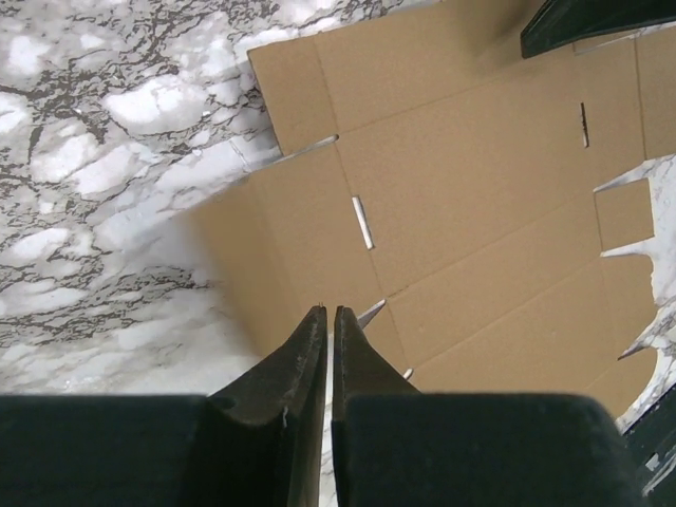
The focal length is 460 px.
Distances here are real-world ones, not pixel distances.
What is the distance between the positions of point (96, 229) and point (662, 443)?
1.574ft

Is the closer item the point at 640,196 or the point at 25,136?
the point at 25,136

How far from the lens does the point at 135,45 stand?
191mm

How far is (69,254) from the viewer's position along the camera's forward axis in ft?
0.628

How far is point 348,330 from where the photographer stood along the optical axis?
0.390 ft

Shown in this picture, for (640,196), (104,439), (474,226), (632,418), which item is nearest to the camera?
(104,439)

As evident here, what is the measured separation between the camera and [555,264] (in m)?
0.308

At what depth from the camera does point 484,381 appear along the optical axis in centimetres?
29.6

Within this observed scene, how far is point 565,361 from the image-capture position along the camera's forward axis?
0.326 meters

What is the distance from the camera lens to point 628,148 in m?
0.323

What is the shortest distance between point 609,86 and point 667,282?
0.176 meters

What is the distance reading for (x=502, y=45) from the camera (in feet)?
0.869

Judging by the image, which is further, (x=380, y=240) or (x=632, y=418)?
(x=632, y=418)

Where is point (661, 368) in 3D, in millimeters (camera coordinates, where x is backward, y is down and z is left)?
(-383, 100, -281)

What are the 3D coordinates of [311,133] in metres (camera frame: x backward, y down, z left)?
(-0.225, -0.058, 0.013)

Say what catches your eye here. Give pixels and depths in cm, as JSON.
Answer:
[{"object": "sheet", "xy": [472, 157], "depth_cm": 26.7}]

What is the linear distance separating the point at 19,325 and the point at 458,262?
22.0cm
